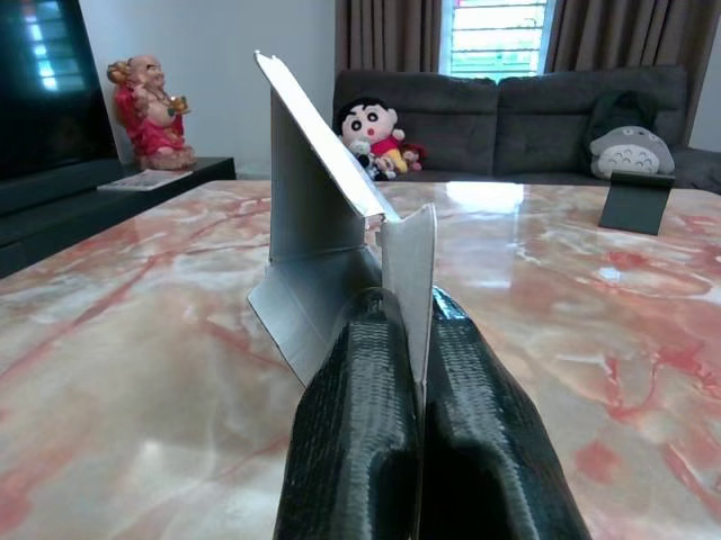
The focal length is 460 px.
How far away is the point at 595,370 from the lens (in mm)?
297

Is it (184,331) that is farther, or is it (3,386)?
(184,331)

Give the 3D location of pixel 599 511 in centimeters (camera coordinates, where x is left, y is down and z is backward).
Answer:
(-10.7, 10.9, -20.1)

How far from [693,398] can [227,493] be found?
27.0cm

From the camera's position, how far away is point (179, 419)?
0.26 m

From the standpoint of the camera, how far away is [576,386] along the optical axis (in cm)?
28.3

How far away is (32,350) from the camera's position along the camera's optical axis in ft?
1.08

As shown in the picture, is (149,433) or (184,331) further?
(184,331)

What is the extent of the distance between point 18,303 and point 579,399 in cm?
46.2

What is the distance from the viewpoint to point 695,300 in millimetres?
385

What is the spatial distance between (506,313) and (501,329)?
0.085ft

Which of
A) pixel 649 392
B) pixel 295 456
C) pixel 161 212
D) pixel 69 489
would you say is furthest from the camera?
pixel 161 212

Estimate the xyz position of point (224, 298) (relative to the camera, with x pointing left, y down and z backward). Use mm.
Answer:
(122, 26, -401)

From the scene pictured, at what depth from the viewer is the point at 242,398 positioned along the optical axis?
275mm

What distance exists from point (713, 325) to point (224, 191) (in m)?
0.67

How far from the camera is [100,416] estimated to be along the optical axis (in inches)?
10.27

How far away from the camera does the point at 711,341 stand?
327mm

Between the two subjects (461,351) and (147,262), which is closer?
(461,351)

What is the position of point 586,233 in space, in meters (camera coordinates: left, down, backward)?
(-0.268, -0.043, -0.539)

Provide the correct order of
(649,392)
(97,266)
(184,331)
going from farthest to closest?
(97,266)
(184,331)
(649,392)

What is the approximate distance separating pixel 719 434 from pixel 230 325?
1.059 feet

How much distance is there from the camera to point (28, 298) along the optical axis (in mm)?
413

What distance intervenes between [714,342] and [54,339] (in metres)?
0.49
